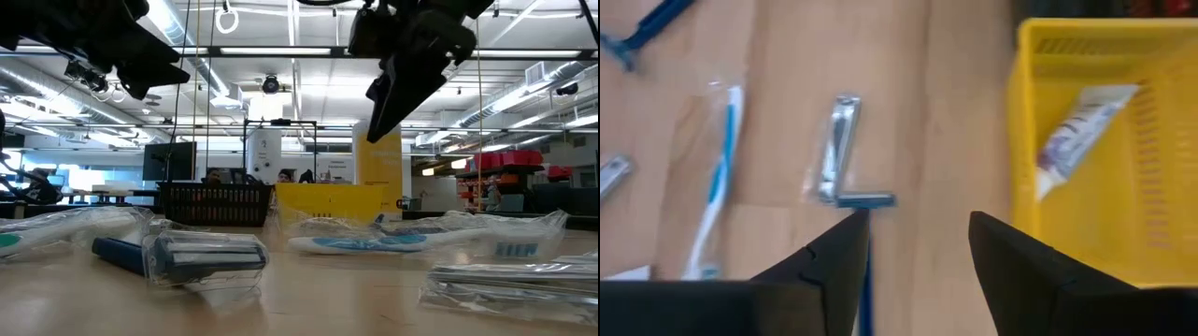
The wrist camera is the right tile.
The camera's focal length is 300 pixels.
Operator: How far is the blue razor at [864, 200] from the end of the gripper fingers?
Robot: 10.8 cm.
